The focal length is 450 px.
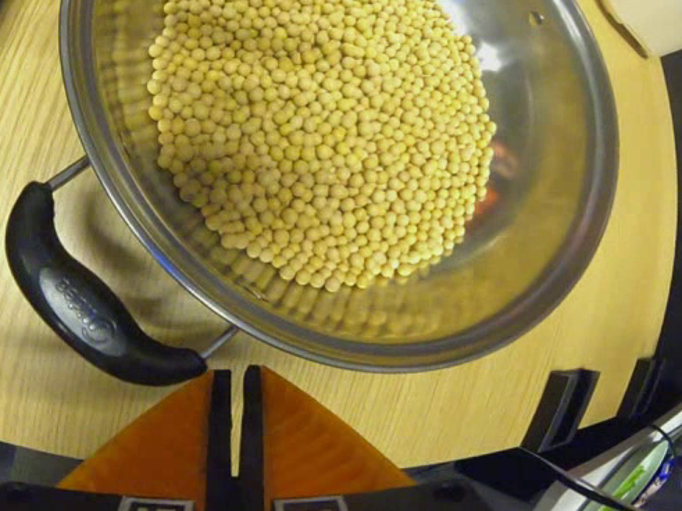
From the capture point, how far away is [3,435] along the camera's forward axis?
0.141 m

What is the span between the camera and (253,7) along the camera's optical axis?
0.544 feet

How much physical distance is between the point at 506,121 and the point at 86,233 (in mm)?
225

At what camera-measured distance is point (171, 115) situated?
0.511 ft

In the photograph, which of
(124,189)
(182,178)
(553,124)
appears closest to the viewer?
(124,189)

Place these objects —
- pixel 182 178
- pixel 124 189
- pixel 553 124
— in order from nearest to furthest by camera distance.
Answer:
pixel 124 189, pixel 182 178, pixel 553 124

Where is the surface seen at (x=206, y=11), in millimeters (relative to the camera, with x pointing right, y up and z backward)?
(-53, 119, -158)

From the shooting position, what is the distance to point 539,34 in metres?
0.213

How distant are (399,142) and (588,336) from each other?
235mm

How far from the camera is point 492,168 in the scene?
0.229 meters

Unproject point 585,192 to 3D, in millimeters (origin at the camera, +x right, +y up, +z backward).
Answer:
(132, 31, -209)

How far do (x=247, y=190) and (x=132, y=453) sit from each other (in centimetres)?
11.9

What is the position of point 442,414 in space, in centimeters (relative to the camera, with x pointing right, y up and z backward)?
(6.4, -10.6, -24.4)

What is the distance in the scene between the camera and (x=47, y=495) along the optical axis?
60 millimetres

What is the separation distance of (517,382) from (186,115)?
0.264 meters

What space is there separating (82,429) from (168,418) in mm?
89

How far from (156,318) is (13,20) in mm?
166

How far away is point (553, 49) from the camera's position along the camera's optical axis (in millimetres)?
213

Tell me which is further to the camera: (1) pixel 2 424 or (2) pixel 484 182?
(2) pixel 484 182

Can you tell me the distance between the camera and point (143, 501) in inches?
2.60

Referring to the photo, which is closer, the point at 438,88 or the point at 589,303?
the point at 438,88

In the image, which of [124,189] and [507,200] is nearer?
[124,189]

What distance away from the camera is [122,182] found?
4.04 inches
